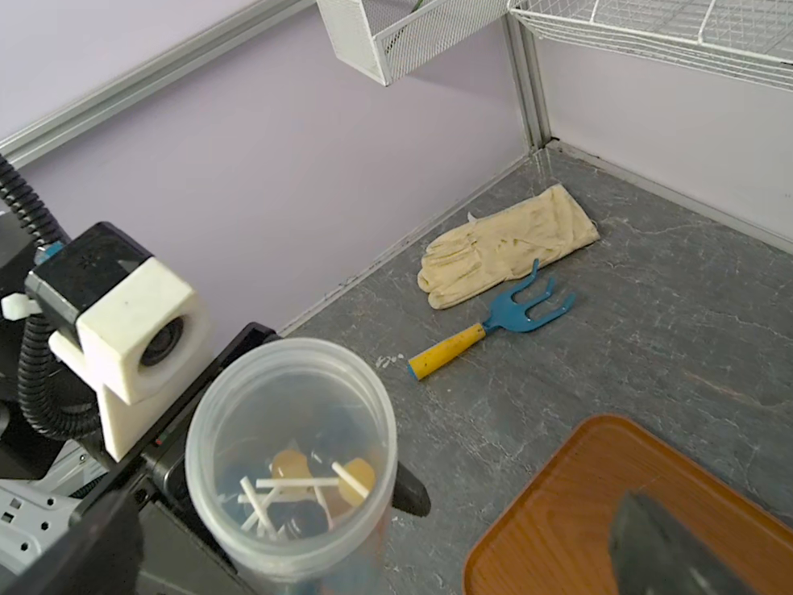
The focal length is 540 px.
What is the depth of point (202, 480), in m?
0.148
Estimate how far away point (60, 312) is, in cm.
17.4
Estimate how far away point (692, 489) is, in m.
0.471
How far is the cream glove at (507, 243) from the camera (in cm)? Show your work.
Physical size ≈ 24.6 cm
Opposite edges: (417, 280), (583, 212)
Size in pixels = √((583 - 417)² + (280 - 212)²) = 179 px
Depth = focal length · physical size / size in pixels = 540 · 24.6 / 179 = 74.2 cm
